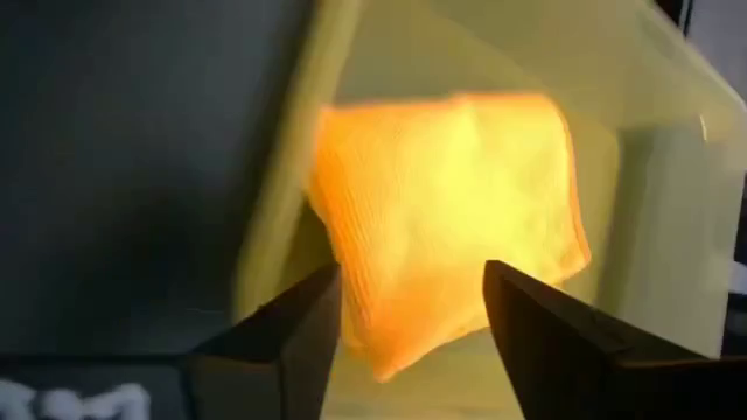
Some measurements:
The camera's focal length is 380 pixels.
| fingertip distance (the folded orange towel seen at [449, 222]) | 1.9 inches. |
